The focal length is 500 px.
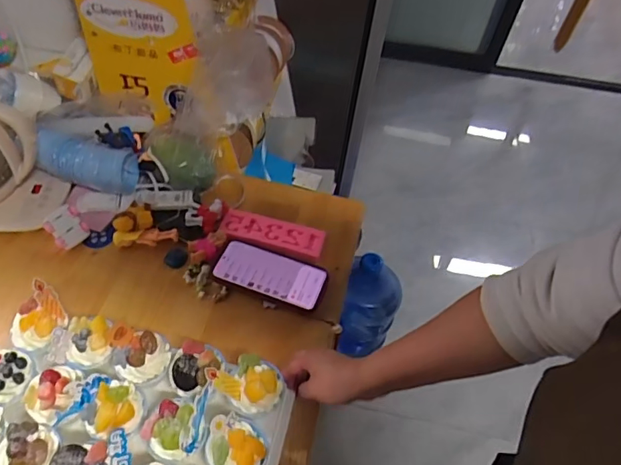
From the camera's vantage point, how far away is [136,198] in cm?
78.6

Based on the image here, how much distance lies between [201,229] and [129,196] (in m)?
0.132

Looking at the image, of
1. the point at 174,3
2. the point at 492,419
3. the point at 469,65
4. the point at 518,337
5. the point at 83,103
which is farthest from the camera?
the point at 469,65

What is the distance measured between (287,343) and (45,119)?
51.5 cm

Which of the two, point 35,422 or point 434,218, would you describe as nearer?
point 35,422

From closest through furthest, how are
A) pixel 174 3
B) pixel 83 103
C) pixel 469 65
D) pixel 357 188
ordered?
1. pixel 174 3
2. pixel 83 103
3. pixel 357 188
4. pixel 469 65

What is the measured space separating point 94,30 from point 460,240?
4.806 ft

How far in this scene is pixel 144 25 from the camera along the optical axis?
2.336 feet

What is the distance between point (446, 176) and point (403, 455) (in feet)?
3.621

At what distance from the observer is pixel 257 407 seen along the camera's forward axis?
0.560 m

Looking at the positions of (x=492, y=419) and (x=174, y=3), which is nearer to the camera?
(x=174, y=3)

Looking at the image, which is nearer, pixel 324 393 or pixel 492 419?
pixel 324 393

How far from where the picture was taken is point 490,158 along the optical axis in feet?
7.139

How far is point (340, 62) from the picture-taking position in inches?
66.25

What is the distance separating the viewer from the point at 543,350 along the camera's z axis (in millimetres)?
458

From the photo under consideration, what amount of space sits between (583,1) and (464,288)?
143.9 cm

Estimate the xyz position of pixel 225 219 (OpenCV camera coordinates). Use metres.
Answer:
(-0.137, -0.021, 0.793)

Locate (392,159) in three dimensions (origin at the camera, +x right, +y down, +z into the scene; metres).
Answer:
(0.318, -0.286, 1.961)

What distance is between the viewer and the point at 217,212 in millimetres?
782

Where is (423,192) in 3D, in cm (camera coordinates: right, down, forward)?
(42.9, -15.5, 192.9)

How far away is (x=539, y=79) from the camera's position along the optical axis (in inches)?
97.54

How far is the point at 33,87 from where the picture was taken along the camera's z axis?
756mm

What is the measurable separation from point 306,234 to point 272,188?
5.21 inches
